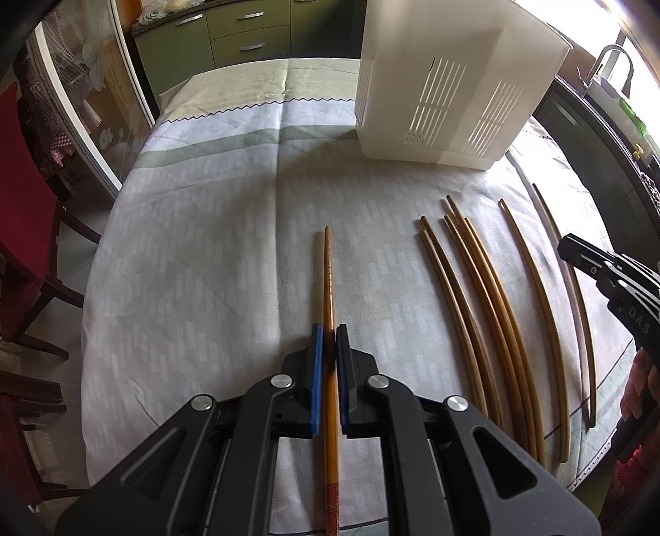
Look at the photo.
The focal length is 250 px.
Please compute the straight-line distance between the red-tipped chopstick at x=329, y=288 and point x=502, y=309. Measure in centimetres. No need to be exact. Tell me briefly.
About 11 centimetres apart.
From this vantage point, how far off is point x=422, y=205 (centimetres)? No need to be exact. Tell me briefly.
I'd estimate 17 centimetres.
Work out which of the red-tipped chopstick at x=329, y=288 and point x=460, y=408 is closer to the camera. Tell me briefly.
The nearer one is point x=460, y=408.
Which one's nearer, point x=309, y=167 or point x=502, y=309? Tell me briefly.
Point x=502, y=309 is closer.
Between point x=422, y=205 and point x=267, y=277, what's the distance (centimetres)? No need to be exact. Tell me briefly.
They're about 12 centimetres apart.
